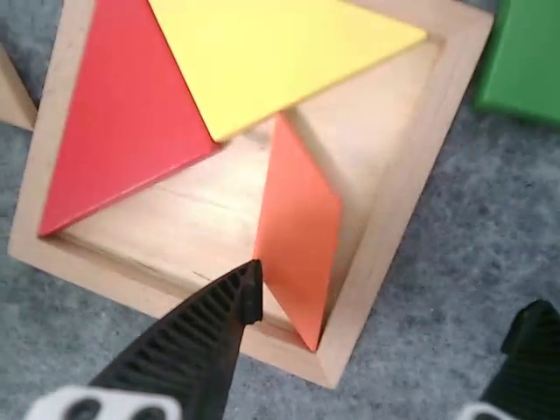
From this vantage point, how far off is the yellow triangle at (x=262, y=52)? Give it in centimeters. About 12.6 centimeters from the camera.
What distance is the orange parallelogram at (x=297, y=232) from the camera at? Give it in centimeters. The orange parallelogram at (x=297, y=232) sits about 13.0 centimeters away.
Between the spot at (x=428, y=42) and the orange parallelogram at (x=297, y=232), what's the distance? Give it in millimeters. Close to 71 millimeters.
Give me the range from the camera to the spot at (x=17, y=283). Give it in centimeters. 15.8 centimeters from the camera.
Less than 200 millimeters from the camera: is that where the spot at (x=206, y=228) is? yep
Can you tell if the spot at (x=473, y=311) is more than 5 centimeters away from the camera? yep
